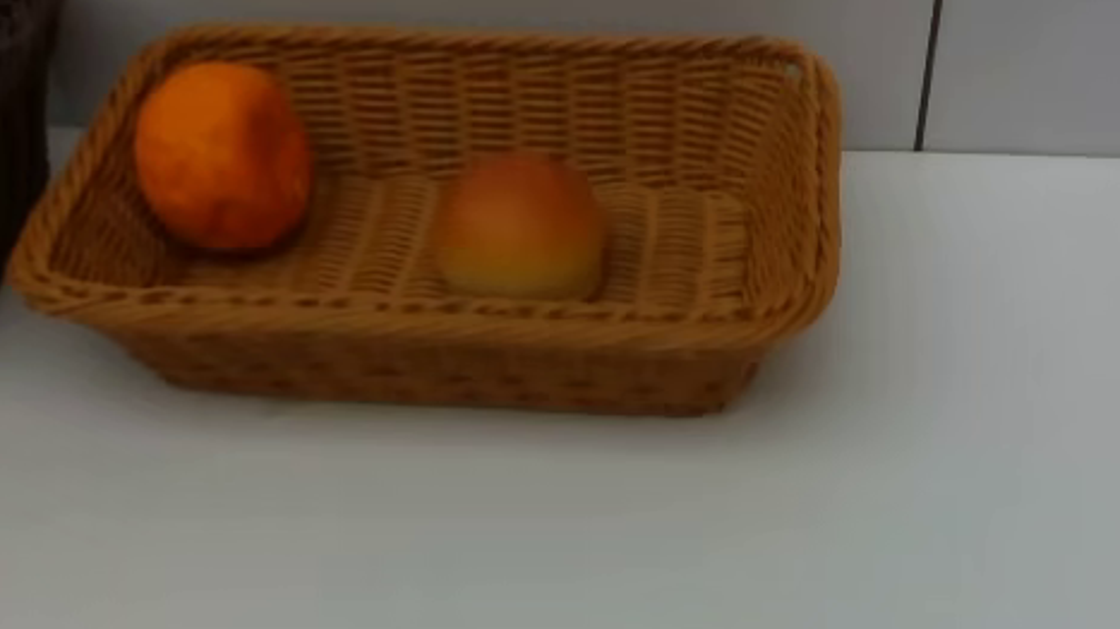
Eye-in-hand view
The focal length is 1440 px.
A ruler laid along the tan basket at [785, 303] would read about 11.5 inches.
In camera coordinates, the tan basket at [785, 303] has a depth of 19.2 inches.
